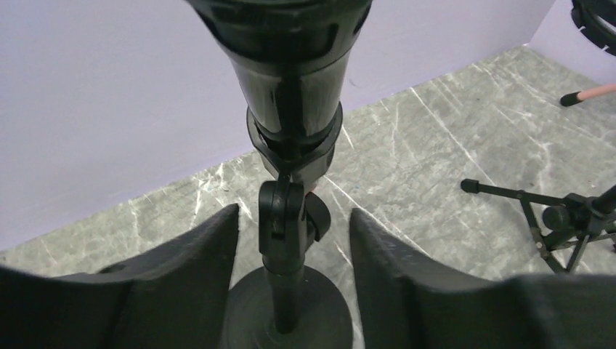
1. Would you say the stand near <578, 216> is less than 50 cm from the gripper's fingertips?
yes
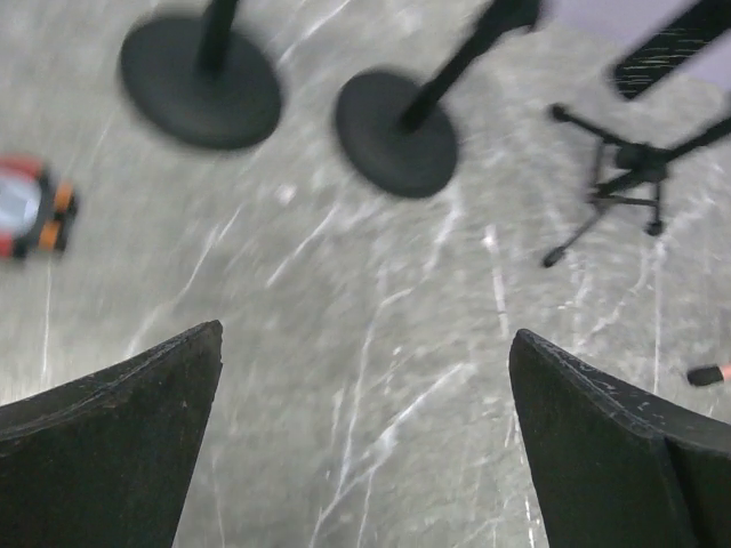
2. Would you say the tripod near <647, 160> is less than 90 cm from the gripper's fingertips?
yes
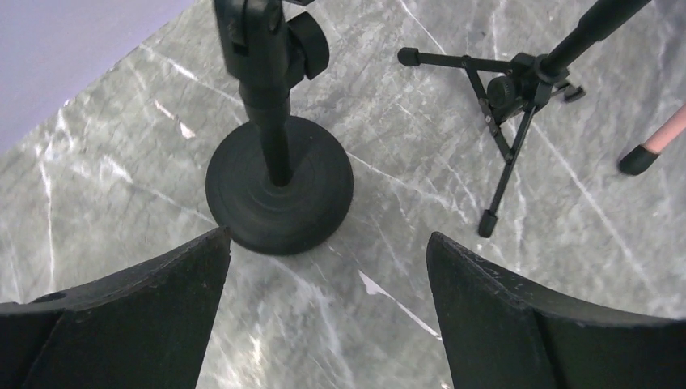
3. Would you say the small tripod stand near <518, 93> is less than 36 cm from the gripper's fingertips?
yes
